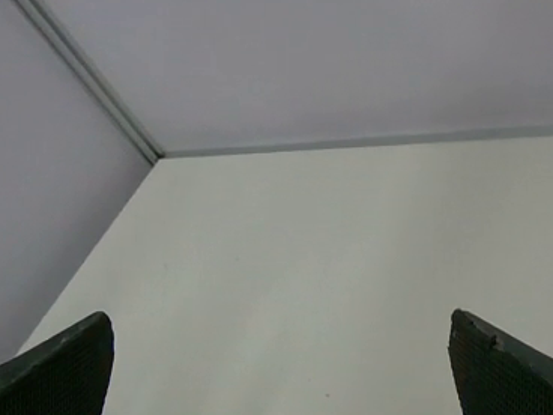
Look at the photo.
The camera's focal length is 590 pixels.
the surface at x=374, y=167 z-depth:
0.773 m.
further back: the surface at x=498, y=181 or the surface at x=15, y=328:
The surface at x=15, y=328.
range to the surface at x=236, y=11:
0.775 m.
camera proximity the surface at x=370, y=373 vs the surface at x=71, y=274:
The surface at x=370, y=373.
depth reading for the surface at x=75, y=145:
1.022 m.
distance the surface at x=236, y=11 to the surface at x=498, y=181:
0.392 m.
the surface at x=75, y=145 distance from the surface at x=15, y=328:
0.322 m.
